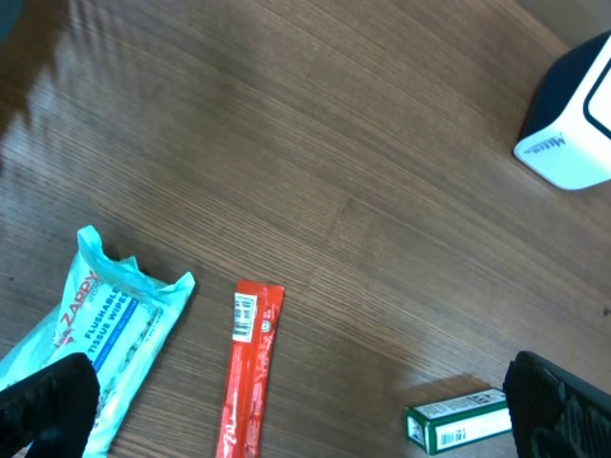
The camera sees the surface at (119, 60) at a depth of 28.8 centimeters.
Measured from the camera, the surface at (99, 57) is 28.4 centimeters away.
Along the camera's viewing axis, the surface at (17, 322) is 25.2 centimeters out.
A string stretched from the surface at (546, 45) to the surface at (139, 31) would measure 40.4 centimeters.
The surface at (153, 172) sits 28.9 centimeters from the camera.
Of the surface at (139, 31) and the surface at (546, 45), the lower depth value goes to the surface at (139, 31).
